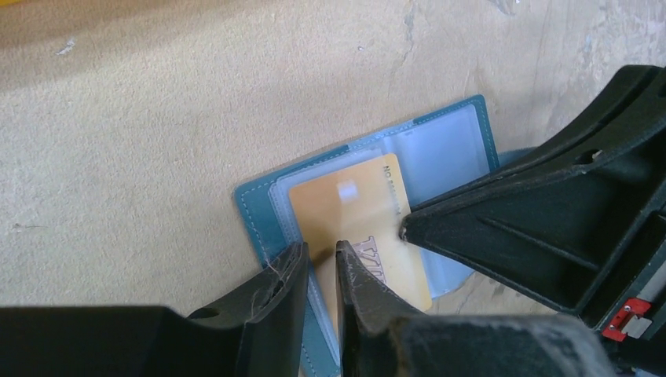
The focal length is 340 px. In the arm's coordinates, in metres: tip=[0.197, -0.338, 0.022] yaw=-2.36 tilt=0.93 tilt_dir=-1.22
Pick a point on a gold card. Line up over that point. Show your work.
Gold card: pixel (350, 204)
Spot straight below the gripper: (313, 246)
Error right in the picture ≈ 0.018 m
Error up in the picture ≈ 0.019 m
Picture right, in the arm's axes = (cos(yaw), sin(yaw)) = (cos(-2.36), sin(-2.36)) = (-0.710, -0.704)
Picture up, in the arm's axes = (-sin(yaw), cos(yaw)) = (0.704, -0.710)
Move = error right * picture right + error up * picture up = 0.018 * (-0.710, -0.704) + 0.019 * (0.704, -0.710) = (0.001, -0.026) m
New position = tip + move = (0.197, -0.338) + (0.001, -0.026) = (0.198, -0.364) m
Length of the move = sqrt(0.001^2 + (-0.026)^2) = 0.026 m
Lined up before the move (within 0.02 m)? 0.026 >= 0.02, so no
